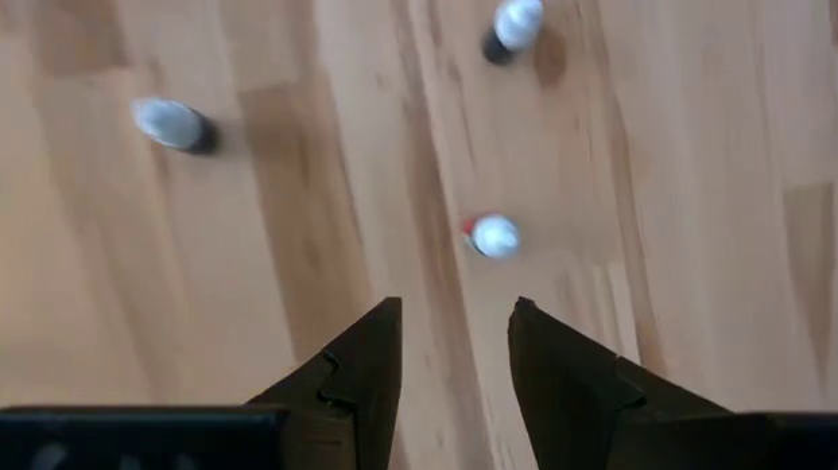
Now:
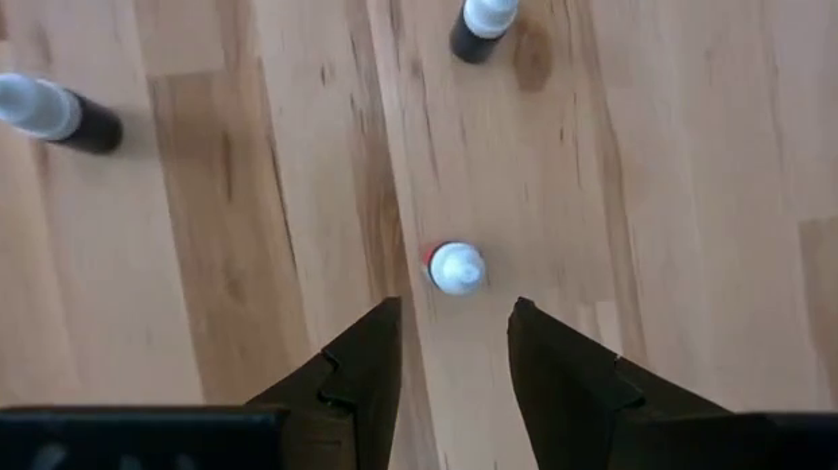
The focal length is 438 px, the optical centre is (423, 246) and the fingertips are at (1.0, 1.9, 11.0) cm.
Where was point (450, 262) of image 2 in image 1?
[490, 231]
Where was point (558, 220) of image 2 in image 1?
[575, 195]
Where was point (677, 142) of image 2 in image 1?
[675, 126]
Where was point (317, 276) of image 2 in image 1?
[379, 250]
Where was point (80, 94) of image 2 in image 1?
[196, 111]
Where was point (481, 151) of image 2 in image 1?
[510, 139]
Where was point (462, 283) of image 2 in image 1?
[503, 248]
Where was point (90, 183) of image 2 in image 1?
[199, 182]
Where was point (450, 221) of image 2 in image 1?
[487, 197]
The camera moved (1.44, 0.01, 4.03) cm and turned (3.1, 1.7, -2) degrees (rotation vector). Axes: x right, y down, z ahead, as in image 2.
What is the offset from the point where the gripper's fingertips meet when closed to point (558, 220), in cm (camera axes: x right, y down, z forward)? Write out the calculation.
In image 1: (575, 195)
Lens distortion: small
With the camera's turn undone = (575, 195) rotated by (-3.1, -1.7, 2) degrees = (561, 224)
Shift in y = 224 − 220 = 4 px, too small to triangulate
Depth by eye ≈ 18.6 cm
Right of the camera = (x − centre x) × depth / focal length = (558 − 423) × 18.6 / 438 = 5.7 cm
Down from the camera = (y − centre y) × depth / focal length = (220 − 246) × 18.6 / 438 = -1.1 cm
Offset = (right, down, depth) − fingertips = (5.7, -1.1, 18.6) − (1.0, 1.9, 11.0) = (4.7, -3.0, 7.6) cm
Between the fingers? no
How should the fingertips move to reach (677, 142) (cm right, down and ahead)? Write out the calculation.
In image 1: (675, 126)
Lens distortion: small, but there's too little parallax to triangulate reliably
Depth by eye ≈ 19.2 cm
Right of the camera = (x − centre x) × depth / focal length = (677 − 423) × 19.2 / 438 = 11.1 cm
Down from the camera = (y − centre y) × depth / focal length = (142 − 246) × 19.2 / 438 = -4.6 cm
Offset = (right, down, depth) − fingertips = (11.1, -4.6, 19.2) − (1.0, 1.9, 11.0) = (10.1, -6.5, 8.2) cm
Between the fingers? no
